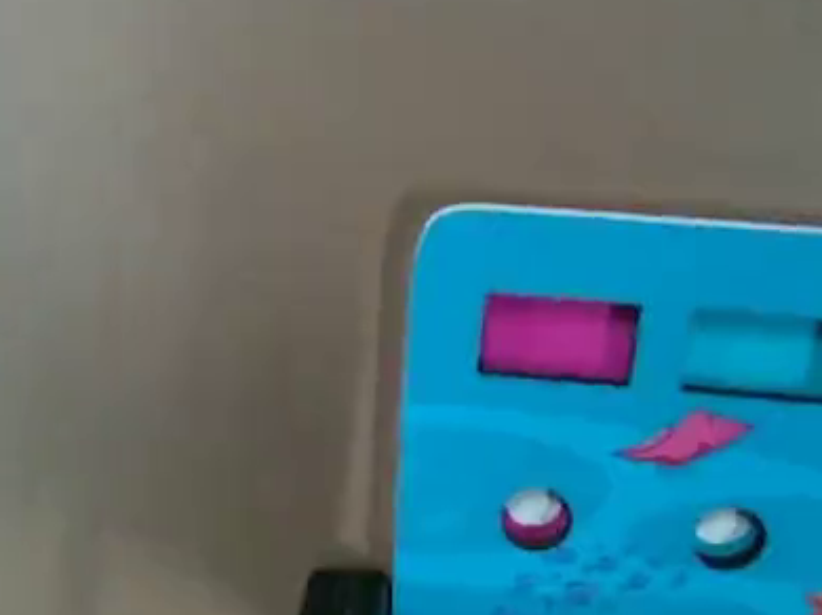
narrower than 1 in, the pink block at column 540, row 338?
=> yes
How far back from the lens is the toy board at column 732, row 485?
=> 13.4 cm
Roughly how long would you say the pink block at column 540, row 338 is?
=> 2.4 cm
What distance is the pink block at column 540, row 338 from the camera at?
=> 13.0 cm
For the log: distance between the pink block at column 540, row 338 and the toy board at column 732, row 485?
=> 4.0 cm
